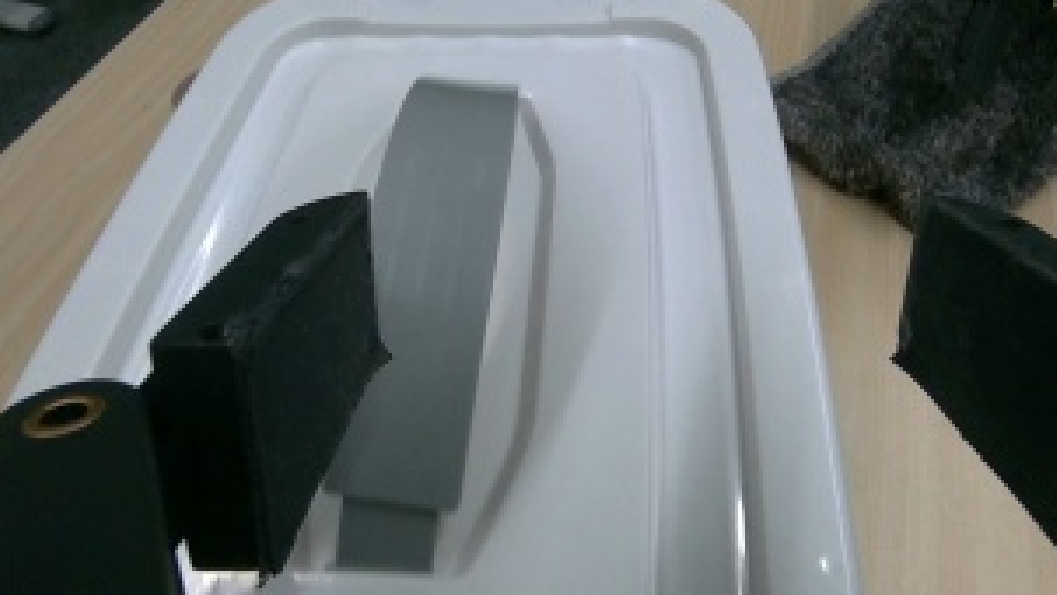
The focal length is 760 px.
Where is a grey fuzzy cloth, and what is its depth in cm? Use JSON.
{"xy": [890, 131], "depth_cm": 35.3}
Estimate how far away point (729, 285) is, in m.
0.177
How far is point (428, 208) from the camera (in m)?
0.144
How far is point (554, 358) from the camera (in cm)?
16.1
